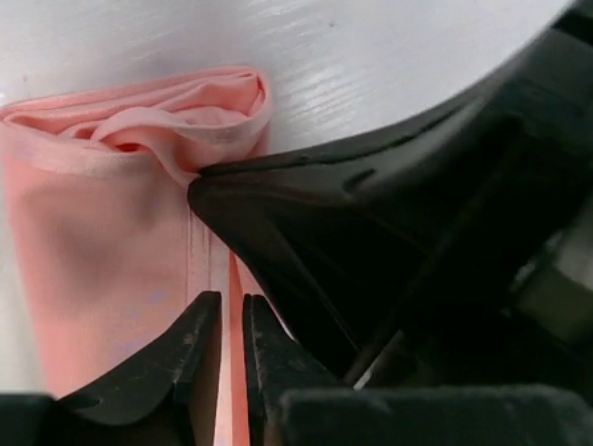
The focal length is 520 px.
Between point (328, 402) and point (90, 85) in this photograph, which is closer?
point (328, 402)

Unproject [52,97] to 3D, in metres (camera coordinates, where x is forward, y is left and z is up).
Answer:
(0.144, 0.070, 0.036)

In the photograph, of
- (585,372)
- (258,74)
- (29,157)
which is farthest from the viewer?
(258,74)

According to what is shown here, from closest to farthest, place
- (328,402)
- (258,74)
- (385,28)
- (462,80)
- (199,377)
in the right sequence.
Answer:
(328,402) < (199,377) < (258,74) < (385,28) < (462,80)

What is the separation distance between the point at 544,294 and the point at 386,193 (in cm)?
3.3

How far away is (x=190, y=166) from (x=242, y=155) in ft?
0.06

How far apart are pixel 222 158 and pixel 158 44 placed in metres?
0.04

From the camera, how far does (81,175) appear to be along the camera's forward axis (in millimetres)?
147

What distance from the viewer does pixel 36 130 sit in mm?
141

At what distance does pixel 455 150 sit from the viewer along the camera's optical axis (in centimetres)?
8.8

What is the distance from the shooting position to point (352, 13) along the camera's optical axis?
18.3 centimetres

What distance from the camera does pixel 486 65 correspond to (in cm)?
22.2

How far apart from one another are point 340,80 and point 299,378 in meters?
0.13

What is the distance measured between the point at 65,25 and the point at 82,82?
0.02 meters

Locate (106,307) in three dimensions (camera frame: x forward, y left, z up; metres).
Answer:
(0.170, 0.065, -0.029)

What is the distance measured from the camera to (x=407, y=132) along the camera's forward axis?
0.12m

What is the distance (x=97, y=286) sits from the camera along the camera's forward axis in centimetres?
16.6

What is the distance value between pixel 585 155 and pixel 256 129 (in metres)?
0.11

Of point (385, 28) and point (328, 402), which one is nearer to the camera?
point (328, 402)

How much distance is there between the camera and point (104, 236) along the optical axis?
161 millimetres

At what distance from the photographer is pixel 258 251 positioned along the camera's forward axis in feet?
0.51

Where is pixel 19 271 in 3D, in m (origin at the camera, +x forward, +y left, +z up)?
(0.158, 0.089, -0.015)

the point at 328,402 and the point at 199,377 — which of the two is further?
the point at 199,377
